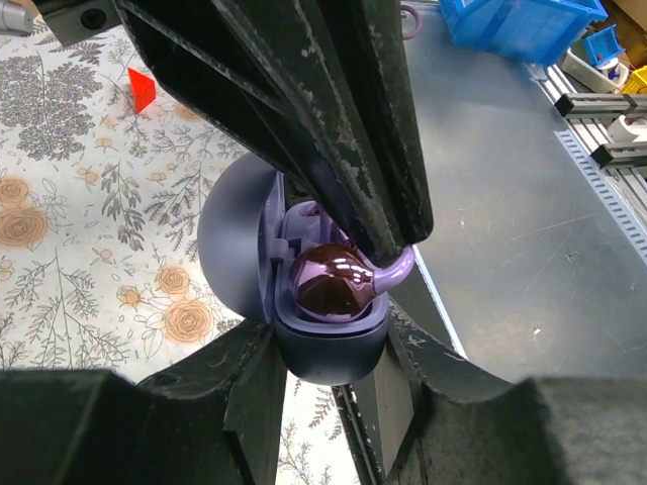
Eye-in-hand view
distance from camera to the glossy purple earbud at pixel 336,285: 8.9 centimeters.
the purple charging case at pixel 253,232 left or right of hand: Left.
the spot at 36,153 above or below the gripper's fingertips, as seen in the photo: Above.
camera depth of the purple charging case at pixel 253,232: 9.4 centimeters.
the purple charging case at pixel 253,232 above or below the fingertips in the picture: Above.
